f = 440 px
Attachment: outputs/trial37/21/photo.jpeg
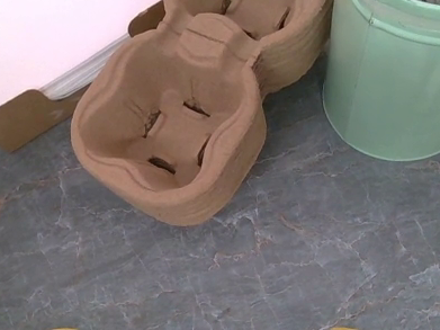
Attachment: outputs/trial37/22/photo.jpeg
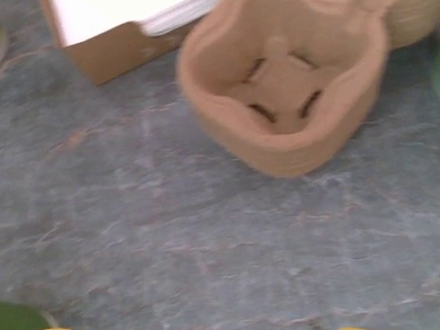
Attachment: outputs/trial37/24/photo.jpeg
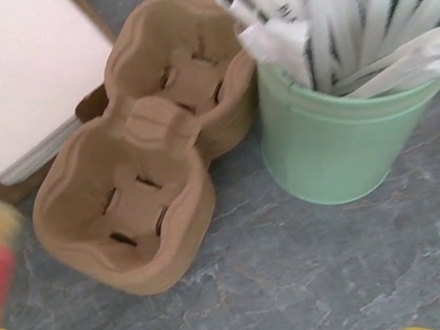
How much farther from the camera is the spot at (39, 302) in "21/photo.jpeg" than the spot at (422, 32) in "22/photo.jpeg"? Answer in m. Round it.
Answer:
0.04
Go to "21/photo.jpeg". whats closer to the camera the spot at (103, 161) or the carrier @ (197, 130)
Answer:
spot at (103, 161)
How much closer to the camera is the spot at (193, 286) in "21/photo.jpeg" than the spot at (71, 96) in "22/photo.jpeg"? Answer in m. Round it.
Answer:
0.07
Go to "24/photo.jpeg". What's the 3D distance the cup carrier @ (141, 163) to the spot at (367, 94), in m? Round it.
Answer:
0.16
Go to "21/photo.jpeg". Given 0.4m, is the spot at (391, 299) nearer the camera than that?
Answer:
Yes
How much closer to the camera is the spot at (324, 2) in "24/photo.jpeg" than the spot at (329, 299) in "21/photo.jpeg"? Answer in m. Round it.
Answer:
0.08
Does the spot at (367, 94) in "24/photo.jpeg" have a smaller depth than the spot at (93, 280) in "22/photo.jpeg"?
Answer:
Yes
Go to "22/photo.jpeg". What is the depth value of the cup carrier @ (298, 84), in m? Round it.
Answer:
0.29
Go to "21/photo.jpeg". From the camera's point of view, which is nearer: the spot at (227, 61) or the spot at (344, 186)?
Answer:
spot at (227, 61)
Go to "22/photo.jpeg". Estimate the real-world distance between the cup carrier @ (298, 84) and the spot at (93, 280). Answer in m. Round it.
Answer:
0.20
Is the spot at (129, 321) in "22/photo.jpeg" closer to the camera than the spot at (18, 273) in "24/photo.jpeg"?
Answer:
Yes
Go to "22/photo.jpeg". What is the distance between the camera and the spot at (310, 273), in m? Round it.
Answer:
0.29
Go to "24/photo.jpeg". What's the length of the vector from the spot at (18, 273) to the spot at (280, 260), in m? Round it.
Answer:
0.22
